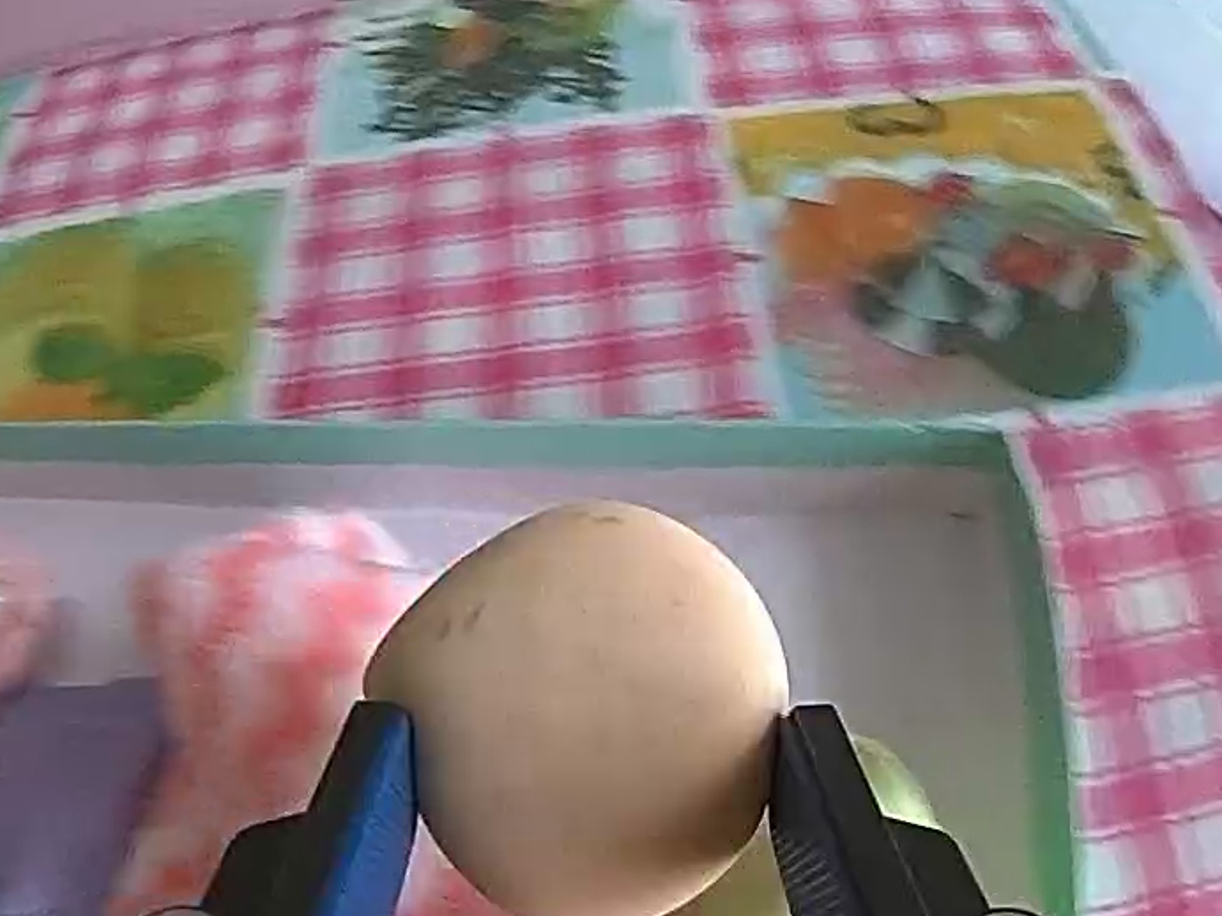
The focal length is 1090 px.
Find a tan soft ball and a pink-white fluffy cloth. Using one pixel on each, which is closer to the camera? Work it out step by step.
Tan soft ball: at (589, 713), depth ≈ 11.6 cm
Pink-white fluffy cloth: at (262, 616), depth ≈ 15.5 cm
Comparison: 11.6 < 15.5
Answer: tan soft ball
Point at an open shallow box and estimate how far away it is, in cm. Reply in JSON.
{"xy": [1031, 616], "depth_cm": 18.4}
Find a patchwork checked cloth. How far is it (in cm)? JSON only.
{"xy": [527, 262], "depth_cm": 28.4}
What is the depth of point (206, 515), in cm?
24.3
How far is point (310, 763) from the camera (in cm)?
14.5
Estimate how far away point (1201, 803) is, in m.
0.177
